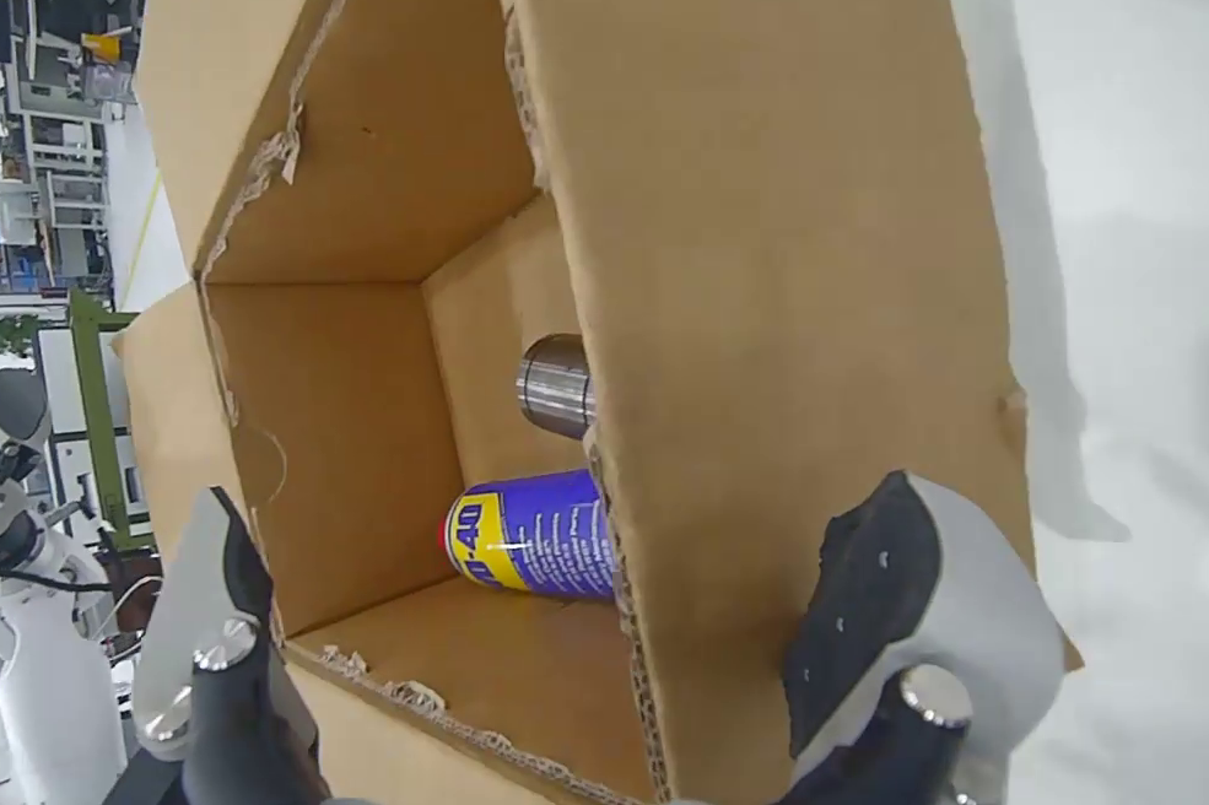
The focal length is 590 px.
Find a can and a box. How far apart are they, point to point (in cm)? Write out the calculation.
Can: pixel (528, 535), depth ~ 28.7 cm
Box: pixel (653, 98), depth ~ 10.9 cm
Gap across the image ~ 10.9 cm
Depth gap = 28.7 - 10.9 = 17.8 cm
Distance = sqrt(gap across the image**2 + depth gap**2) = sqrt(10.9**2 + 17.8**2) = 20.9 cm
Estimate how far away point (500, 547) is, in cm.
30.6
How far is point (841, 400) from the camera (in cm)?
13.1
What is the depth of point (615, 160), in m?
0.108
